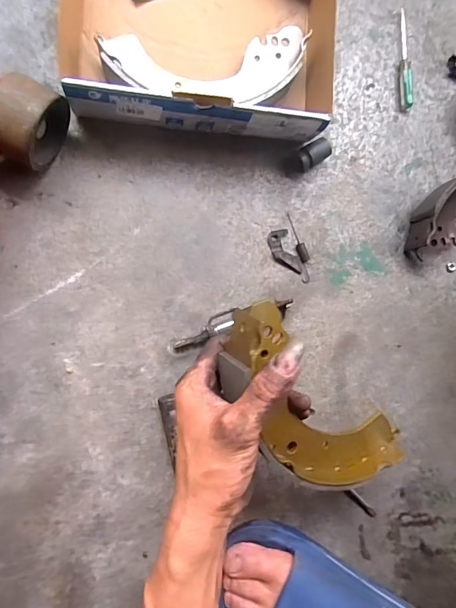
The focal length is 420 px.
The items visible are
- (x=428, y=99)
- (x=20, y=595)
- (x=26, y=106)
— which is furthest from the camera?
(x=428, y=99)

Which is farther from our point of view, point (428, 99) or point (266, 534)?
point (428, 99)

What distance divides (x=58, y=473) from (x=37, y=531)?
0.191 feet

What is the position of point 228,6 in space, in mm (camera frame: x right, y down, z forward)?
(1, -312, 436)

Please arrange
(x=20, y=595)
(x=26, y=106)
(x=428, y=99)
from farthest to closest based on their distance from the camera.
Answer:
(x=428, y=99), (x=20, y=595), (x=26, y=106)

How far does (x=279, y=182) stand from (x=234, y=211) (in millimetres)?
60

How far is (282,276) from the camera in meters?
0.449

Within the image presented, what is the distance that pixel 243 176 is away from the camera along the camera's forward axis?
443 mm

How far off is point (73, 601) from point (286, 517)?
0.227m

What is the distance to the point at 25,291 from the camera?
405 mm

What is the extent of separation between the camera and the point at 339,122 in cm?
46.1

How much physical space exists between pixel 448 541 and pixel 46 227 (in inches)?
21.89

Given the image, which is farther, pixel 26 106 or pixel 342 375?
pixel 342 375

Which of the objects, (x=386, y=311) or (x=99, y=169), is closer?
(x=99, y=169)

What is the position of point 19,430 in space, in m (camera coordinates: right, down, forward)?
(-0.203, 0.123, 0.405)

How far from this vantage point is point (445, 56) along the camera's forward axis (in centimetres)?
48.3

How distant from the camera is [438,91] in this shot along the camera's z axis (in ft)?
1.582

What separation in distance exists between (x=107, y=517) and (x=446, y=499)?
0.377 m

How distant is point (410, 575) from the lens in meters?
0.468

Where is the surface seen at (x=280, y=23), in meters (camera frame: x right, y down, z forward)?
(0.056, -0.304, 0.450)

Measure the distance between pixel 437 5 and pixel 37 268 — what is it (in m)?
0.537

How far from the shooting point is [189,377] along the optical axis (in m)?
0.304

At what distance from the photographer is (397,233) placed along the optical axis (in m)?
0.471
